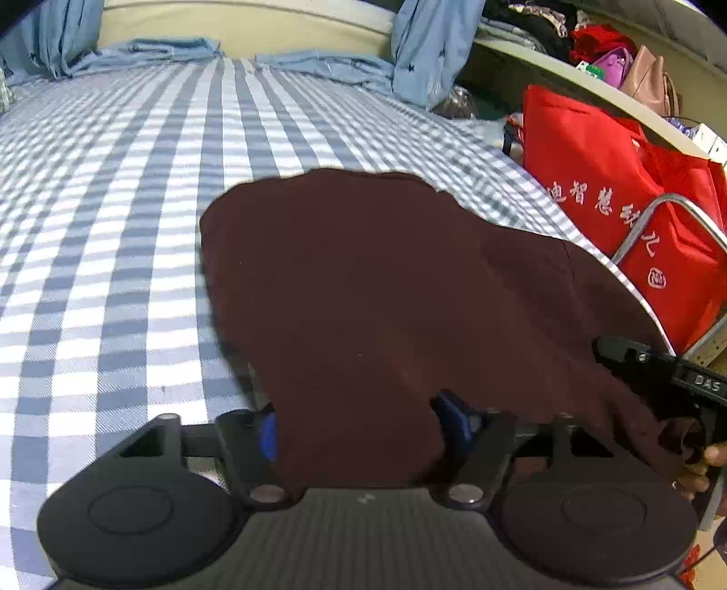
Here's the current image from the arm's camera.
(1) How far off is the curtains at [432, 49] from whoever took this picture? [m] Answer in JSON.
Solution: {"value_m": 0.912}
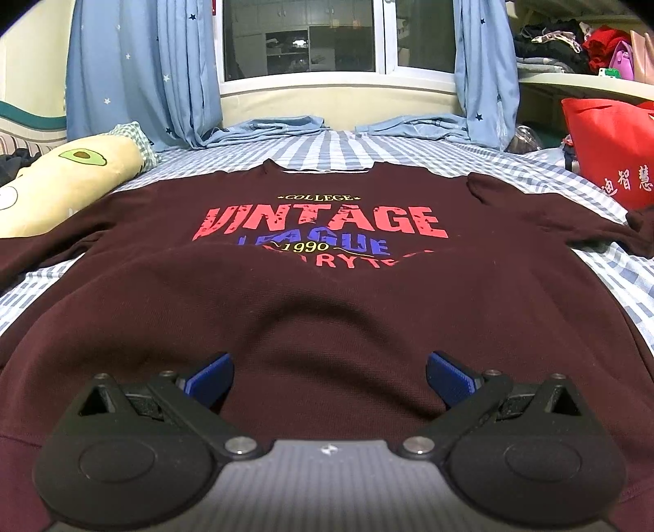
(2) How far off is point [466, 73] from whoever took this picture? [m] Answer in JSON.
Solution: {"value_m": 0.995}
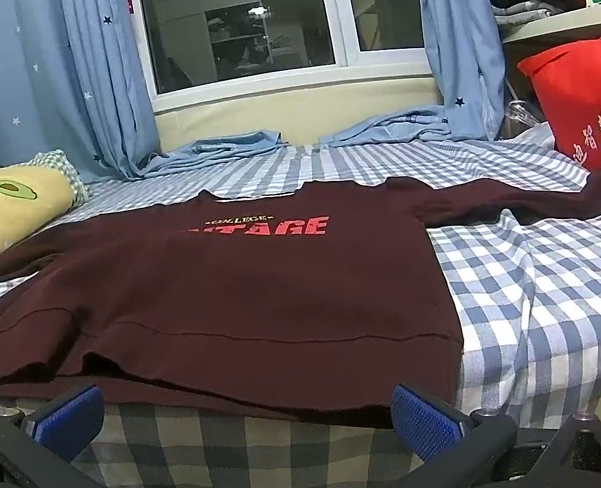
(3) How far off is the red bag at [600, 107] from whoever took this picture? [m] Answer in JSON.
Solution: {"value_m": 0.610}
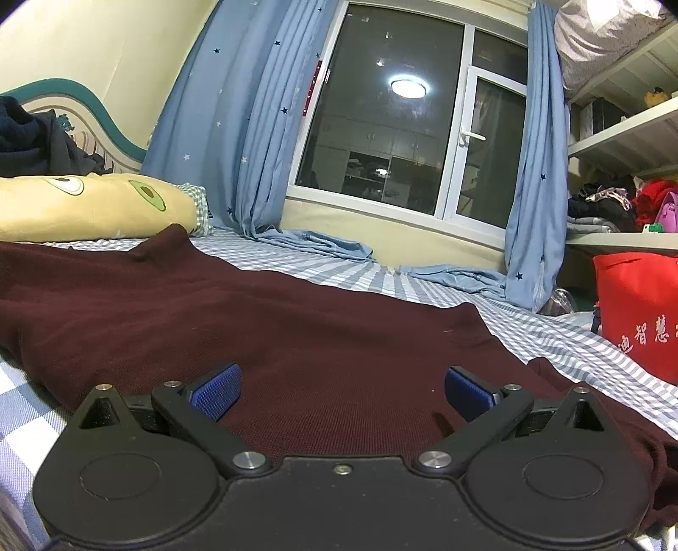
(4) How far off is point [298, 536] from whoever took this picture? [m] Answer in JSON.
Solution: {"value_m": 0.037}
